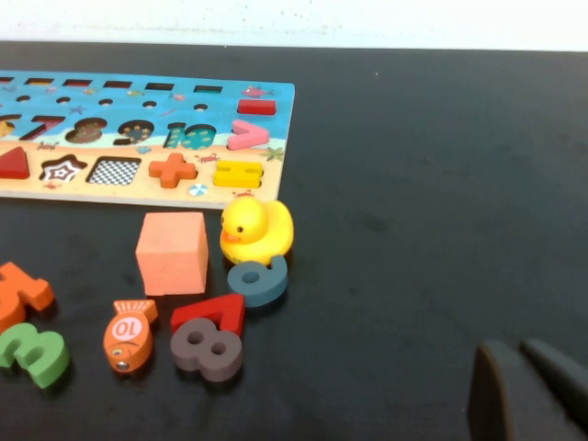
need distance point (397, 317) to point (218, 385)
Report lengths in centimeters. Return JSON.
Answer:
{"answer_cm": 9.2}
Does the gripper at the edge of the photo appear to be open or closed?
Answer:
It appears nearly closed.
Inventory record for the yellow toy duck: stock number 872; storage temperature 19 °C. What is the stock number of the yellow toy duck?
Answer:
The stock number of the yellow toy duck is 872.
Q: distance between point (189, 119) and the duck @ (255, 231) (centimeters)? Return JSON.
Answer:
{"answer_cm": 15.1}
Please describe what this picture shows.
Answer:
A colourful puzzle board, a yellow toy duck, an orange block and several number-shaped pieces rest on a dark surface, with part of a dark gripper visible at the lower right.
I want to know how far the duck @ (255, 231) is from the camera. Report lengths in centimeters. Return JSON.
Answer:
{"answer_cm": 27.6}
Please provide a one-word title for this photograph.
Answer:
Toys
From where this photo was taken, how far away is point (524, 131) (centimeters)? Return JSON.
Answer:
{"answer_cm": 39.4}
